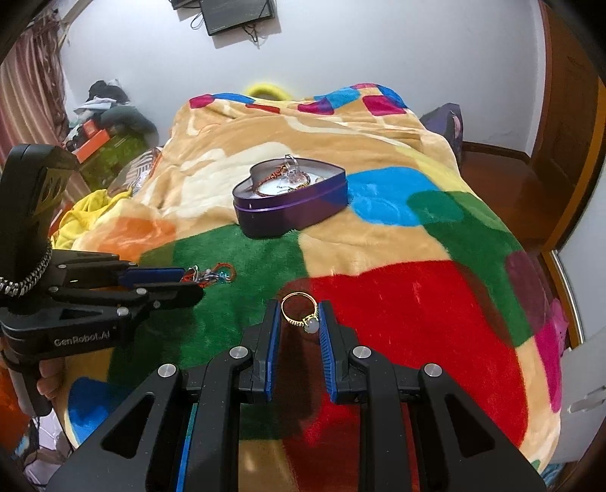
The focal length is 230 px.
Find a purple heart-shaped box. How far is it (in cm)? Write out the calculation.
Position in the image: (274, 216)
Edges: (233, 205), (347, 186)
Size in pixels = sqrt((347 - 233)^2 + (205 - 186)^2) = 116 px
Real size ≈ 9.7 cm
Depth = focal length * real size / size in pixels = 230 * 9.7 / 116 = 19.2 cm
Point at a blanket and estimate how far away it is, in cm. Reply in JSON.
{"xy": [417, 267], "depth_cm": 13.8}
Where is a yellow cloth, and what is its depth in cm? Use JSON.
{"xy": [95, 207], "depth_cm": 53.4}
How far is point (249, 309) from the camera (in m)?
0.15
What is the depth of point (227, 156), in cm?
32.6
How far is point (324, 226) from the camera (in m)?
0.19
